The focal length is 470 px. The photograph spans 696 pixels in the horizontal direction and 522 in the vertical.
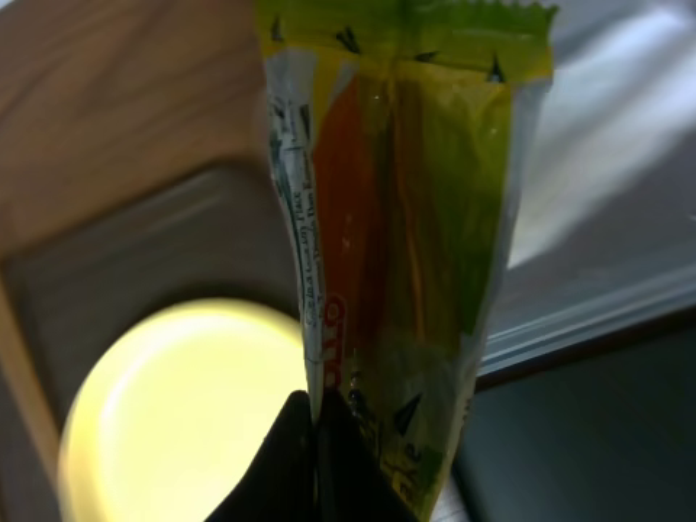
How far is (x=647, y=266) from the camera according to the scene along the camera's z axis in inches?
9.65

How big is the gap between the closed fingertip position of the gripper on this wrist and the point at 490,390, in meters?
0.185

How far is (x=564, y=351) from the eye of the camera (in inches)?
9.95

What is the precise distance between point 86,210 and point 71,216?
1.1cm

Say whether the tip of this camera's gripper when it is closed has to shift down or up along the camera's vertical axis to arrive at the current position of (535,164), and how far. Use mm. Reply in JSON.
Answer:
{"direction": "up", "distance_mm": 80}

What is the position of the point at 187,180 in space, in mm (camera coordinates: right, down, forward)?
(-101, -51, 288)

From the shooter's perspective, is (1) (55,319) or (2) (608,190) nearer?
(2) (608,190)

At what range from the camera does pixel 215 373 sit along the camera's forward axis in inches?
10.72

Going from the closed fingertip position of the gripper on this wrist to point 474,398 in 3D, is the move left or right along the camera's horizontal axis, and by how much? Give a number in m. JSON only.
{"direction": "right", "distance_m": 0.075}

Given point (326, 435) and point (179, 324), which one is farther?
point (179, 324)

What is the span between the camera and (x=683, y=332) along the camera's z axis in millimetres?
246

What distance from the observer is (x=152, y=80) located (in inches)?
11.77

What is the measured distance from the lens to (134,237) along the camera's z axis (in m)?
0.289

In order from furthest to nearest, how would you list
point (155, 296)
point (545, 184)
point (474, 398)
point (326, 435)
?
point (155, 296)
point (474, 398)
point (545, 184)
point (326, 435)

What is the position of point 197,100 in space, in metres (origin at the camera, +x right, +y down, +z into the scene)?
(-0.096, -0.103, 0.294)

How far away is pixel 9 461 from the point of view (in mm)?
288

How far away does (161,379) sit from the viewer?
276 millimetres

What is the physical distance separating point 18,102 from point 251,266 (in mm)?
213

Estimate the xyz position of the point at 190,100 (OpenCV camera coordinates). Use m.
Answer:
(-0.101, -0.103, 0.294)

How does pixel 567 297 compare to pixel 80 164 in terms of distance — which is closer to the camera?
pixel 567 297

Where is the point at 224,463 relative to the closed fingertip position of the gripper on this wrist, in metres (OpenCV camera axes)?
(-0.064, 0.084, 0.174)

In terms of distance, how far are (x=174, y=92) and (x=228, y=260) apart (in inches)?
4.63

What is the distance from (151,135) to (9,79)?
0.125 meters

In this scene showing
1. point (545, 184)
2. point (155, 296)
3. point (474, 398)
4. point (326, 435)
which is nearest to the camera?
point (326, 435)

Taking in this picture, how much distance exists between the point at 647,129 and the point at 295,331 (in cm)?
20.0

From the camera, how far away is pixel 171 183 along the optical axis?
29.0cm

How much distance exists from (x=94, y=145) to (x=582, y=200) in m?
0.295
